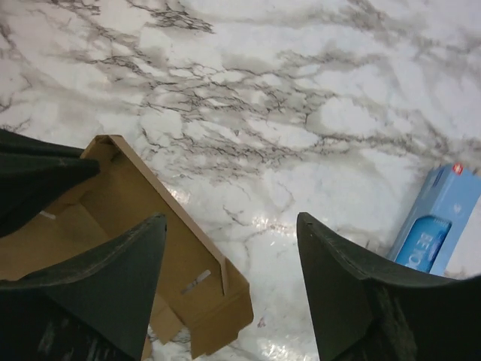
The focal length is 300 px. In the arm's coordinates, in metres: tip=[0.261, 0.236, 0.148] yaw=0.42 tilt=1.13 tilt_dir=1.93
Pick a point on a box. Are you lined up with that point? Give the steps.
Box: pixel (433, 227)
Spot straight below the gripper: (216, 239)
Offset right in the picture ≈ 0.202 m
Offset up in the picture ≈ 0.009 m
Picture right, in the arm's axes = (cos(yaw), sin(yaw)) = (cos(0.42), sin(0.42)) = (0.913, 0.408)
Picture up, in the arm's axes = (-sin(yaw), cos(yaw)) = (-0.408, 0.913)
Move = offset right * picture right + offset up * picture up = 0.202 * (0.913, 0.408) + 0.009 * (-0.408, 0.913) = (0.181, 0.091) m
Goal = tip + move = (0.261, 0.236) + (0.181, 0.091) = (0.442, 0.327) m
Distance to move = sqrt(0.181^2 + 0.091^2) = 0.203 m
Lined up (within 0.02 m)? 0.203 >= 0.02, so no
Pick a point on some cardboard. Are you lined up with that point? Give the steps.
Cardboard: pixel (203, 296)
Spot straight below the gripper: (216, 239)
Offset right in the picture ≈ -0.012 m
Offset up in the picture ≈ -0.048 m
Picture right, in the arm's axes = (cos(yaw), sin(yaw)) = (cos(0.42), sin(0.42)) = (0.913, 0.408)
Picture up, in the arm's axes = (-sin(yaw), cos(yaw)) = (-0.408, 0.913)
Move = offset right * picture right + offset up * picture up = -0.012 * (0.913, 0.408) + (-0.048) * (-0.408, 0.913) = (0.009, -0.049) m
Goal = tip + move = (0.261, 0.236) + (0.009, -0.049) = (0.270, 0.187) m
Distance to move = sqrt(0.009^2 + (-0.049)^2) = 0.050 m
Lined up (within 0.02 m)? 0.050 >= 0.02, so no
